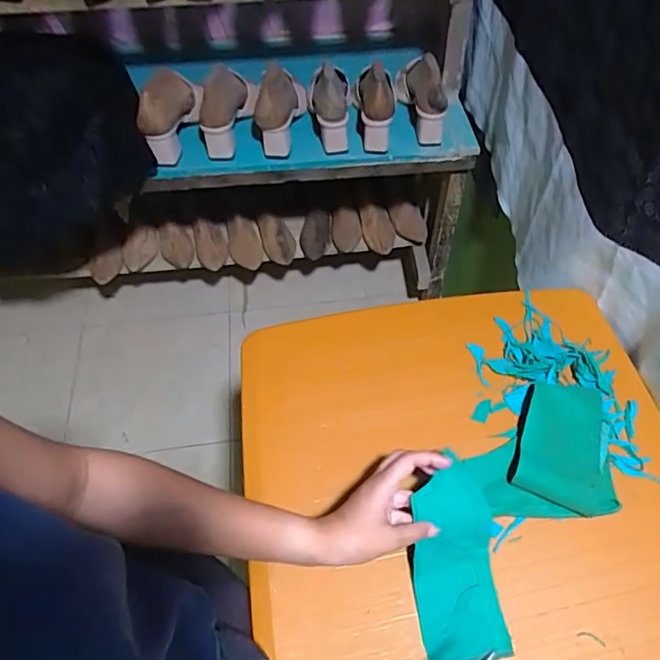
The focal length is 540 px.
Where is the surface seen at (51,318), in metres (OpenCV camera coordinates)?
(-0.718, -0.028, 1.483)

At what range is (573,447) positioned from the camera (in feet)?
1.811

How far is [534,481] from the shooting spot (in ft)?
1.765

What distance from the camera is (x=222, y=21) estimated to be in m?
1.084

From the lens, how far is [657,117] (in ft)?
1.665

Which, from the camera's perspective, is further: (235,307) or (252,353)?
(235,307)

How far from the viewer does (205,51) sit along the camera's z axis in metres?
1.193

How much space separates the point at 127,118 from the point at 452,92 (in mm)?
650

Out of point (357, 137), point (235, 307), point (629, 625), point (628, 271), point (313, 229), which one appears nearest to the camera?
point (629, 625)

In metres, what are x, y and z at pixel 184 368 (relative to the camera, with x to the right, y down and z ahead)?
(-0.373, 0.102, 1.439)

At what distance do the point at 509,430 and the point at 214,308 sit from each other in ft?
3.501

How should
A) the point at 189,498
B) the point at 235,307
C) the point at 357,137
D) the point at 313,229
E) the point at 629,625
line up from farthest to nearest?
the point at 235,307
the point at 313,229
the point at 357,137
the point at 629,625
the point at 189,498

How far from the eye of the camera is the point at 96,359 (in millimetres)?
1448

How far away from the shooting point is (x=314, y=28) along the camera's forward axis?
48.87 inches

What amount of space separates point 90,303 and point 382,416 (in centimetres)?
114.6

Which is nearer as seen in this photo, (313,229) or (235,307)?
(313,229)

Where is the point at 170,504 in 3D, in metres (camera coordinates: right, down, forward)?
(-0.114, 0.127, 0.400)

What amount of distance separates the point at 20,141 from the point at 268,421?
0.671 metres

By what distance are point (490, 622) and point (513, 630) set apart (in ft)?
0.084

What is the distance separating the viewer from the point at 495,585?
50.6 cm

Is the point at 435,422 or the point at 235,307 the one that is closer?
the point at 435,422

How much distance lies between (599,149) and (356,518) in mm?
515

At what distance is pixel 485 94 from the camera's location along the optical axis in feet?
3.572
